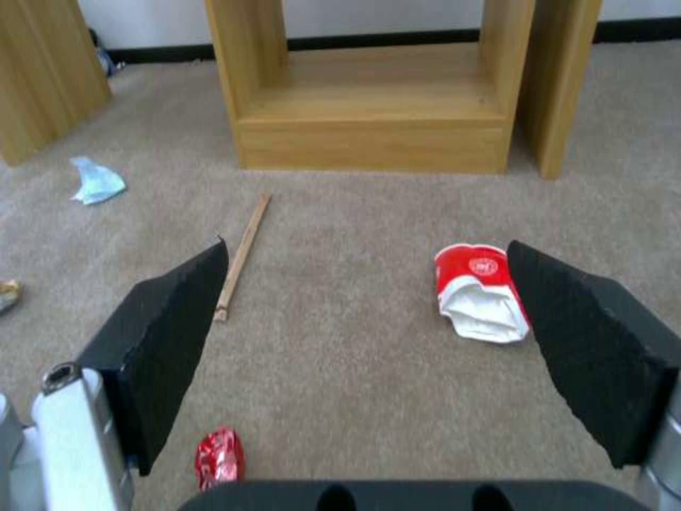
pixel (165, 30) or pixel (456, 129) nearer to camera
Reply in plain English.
Pixel (456, 129) is nearer.
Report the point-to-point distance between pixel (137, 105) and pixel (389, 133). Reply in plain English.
~91.4 cm
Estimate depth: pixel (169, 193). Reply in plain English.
Looks like 77.5 cm.
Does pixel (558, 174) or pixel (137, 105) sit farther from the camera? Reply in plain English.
I think pixel (137, 105).
